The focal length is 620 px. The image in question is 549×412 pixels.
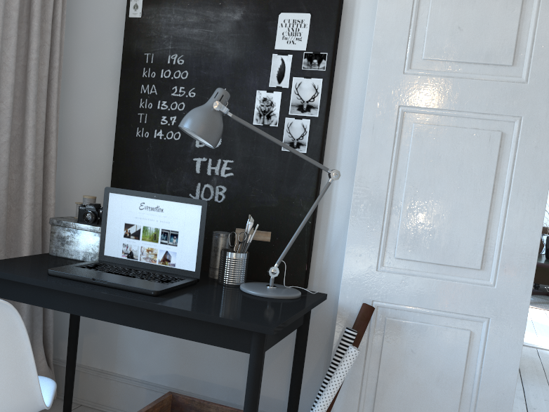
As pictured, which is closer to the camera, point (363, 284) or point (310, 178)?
point (363, 284)

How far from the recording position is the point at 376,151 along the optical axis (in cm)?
230

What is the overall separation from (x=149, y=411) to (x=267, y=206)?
0.92 meters

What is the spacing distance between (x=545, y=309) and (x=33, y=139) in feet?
20.0

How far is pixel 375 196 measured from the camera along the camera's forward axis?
90.6 inches

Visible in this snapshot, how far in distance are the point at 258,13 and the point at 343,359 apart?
1.40m

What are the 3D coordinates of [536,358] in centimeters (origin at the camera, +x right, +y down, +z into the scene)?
(200, 117, 479)

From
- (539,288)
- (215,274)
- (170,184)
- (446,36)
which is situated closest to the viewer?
(446,36)

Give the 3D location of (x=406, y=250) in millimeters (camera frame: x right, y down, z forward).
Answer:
(481, 163, 2293)

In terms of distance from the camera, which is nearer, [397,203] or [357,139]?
[397,203]

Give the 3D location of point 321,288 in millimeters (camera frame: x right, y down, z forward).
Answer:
(193, 339, 2542)

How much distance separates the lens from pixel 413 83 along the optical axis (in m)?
2.27

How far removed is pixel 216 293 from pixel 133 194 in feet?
1.74

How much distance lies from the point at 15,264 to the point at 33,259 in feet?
0.49

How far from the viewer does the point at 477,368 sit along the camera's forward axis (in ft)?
7.45

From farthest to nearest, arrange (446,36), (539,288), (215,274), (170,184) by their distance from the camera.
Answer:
(539,288) > (170,184) > (215,274) > (446,36)

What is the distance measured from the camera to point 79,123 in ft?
9.50

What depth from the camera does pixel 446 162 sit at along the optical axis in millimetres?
2258

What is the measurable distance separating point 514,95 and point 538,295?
5.90 meters

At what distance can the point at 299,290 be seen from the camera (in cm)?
241

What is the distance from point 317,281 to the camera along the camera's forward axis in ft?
8.36

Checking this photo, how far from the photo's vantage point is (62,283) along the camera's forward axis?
2030 mm

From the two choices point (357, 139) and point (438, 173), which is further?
point (357, 139)
